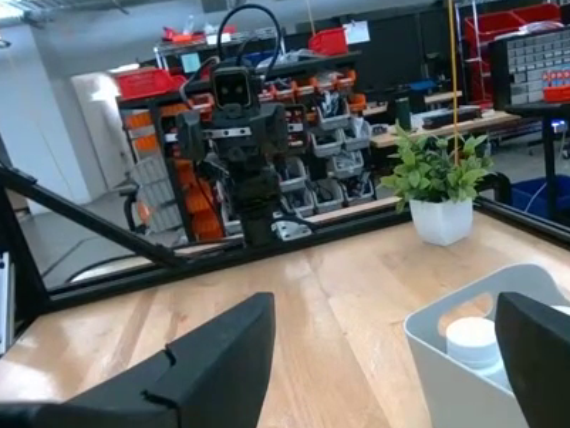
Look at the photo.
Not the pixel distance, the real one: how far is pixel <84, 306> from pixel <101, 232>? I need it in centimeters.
Around 11.8 centimetres.
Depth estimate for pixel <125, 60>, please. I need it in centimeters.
About 503.1 centimetres from the camera.
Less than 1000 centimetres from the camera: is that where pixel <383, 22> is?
yes
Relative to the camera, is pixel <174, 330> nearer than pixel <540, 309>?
no
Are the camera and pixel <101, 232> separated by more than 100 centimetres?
no
